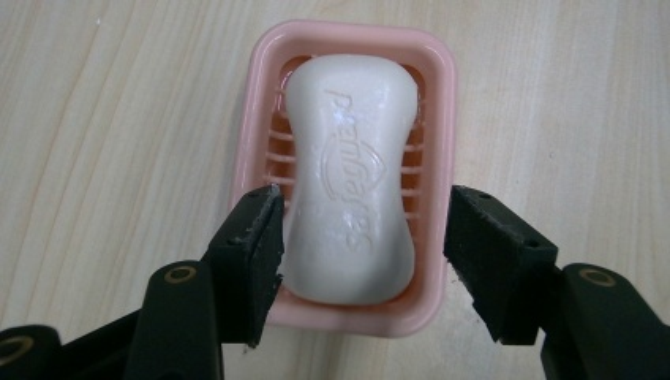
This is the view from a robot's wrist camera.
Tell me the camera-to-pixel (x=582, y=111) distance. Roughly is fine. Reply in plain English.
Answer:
The camera sees pixel (x=582, y=111) at a depth of 17 cm.
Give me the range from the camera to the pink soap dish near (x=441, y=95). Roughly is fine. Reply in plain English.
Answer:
The pink soap dish near (x=441, y=95) is at a depth of 14 cm.
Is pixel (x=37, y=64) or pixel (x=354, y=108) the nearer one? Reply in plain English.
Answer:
Of pixel (x=37, y=64) and pixel (x=354, y=108), the one in front from the camera's view is pixel (x=354, y=108).
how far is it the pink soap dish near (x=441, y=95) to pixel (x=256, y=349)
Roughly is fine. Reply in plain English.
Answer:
Measured point to point, the pink soap dish near (x=441, y=95) and pixel (x=256, y=349) are 14 cm apart.
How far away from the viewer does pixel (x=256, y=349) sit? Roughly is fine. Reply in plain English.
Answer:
Relative to the camera, pixel (x=256, y=349) sits at a depth of 16 cm.
